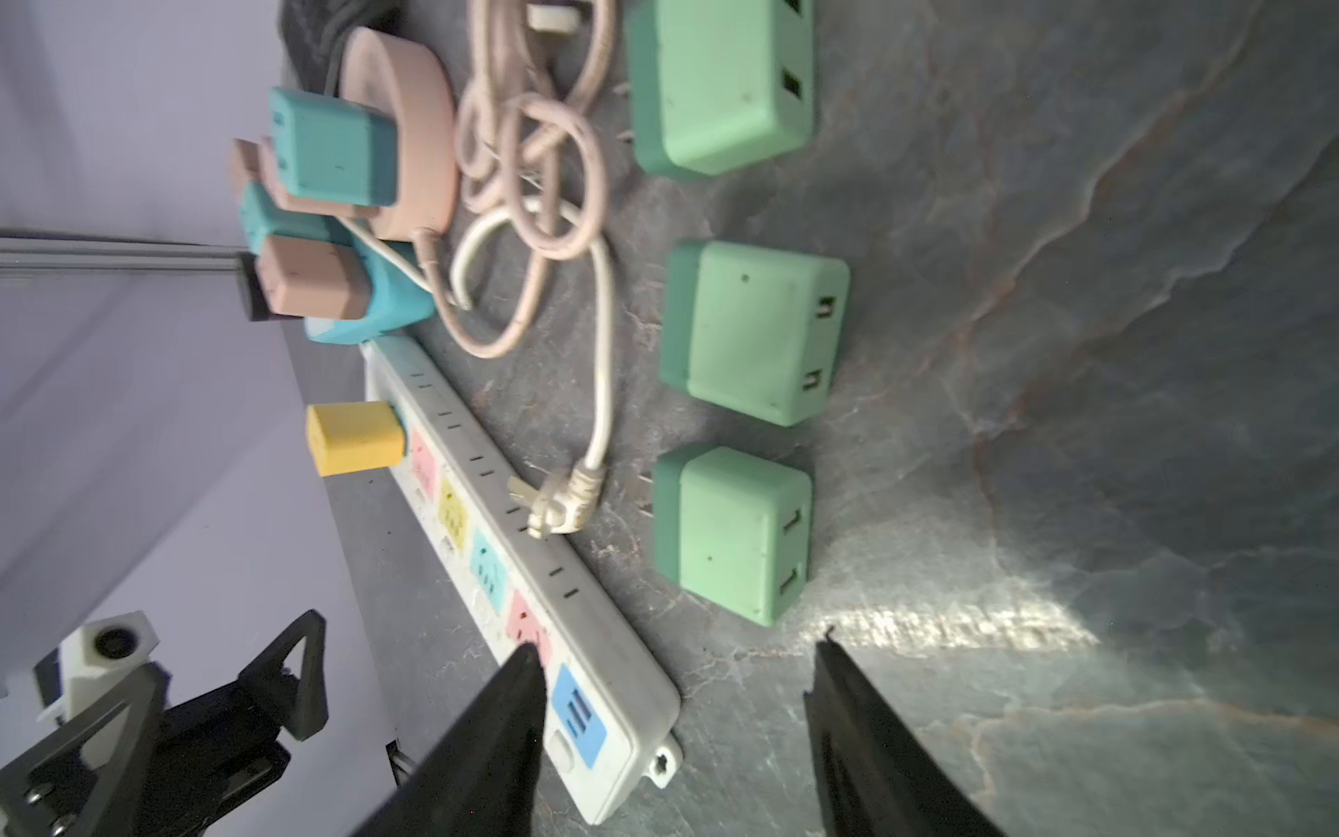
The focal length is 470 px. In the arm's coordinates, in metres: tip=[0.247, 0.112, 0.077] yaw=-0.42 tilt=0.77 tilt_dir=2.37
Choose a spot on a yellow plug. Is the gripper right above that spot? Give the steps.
Yellow plug: at (356, 434)
Where the gripper would land: (796, 571)
Gap right in the image ≈ -0.259 m
Gap up in the image ≈ -0.003 m
Image right, in the arm's axes = (cos(yaw), sin(yaw)) = (cos(-0.42), sin(-0.42)) = (0.913, -0.408)
Image up, in the arm's axes = (-sin(yaw), cos(yaw)) = (0.408, 0.913)
Move = gap right × image right + gap up × image up = -0.259 × (0.913, -0.408) + (-0.003) × (0.408, 0.913) = (-0.238, 0.103) m
New position = tip + move = (0.247, 0.112) + (-0.238, 0.103) = (0.009, 0.215) m
Distance to move = √((-0.238)² + 0.103²) = 0.259 m
Lined up (within 0.02 m)? 0.259 ≥ 0.02, so no
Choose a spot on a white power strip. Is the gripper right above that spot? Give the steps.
White power strip: at (532, 594)
Where the gripper would land: (796, 571)
Gap right in the image ≈ -0.127 m
Gap up in the image ≈ -0.058 m
Image right, in the arm's axes = (cos(yaw), sin(yaw)) = (cos(-0.42), sin(-0.42)) = (0.913, -0.408)
Image up, in the arm's axes = (-sin(yaw), cos(yaw)) = (0.408, 0.913)
Move = gap right × image right + gap up × image up = -0.127 × (0.913, -0.408) + (-0.058) × (0.408, 0.913) = (-0.140, -0.001) m
New position = tip + move = (0.247, 0.112) + (-0.140, -0.001) = (0.107, 0.111) m
Distance to move = √((-0.140)² + (-0.001)²) = 0.140 m
Lined up (within 0.02 m)? 0.140 ≥ 0.02, so no
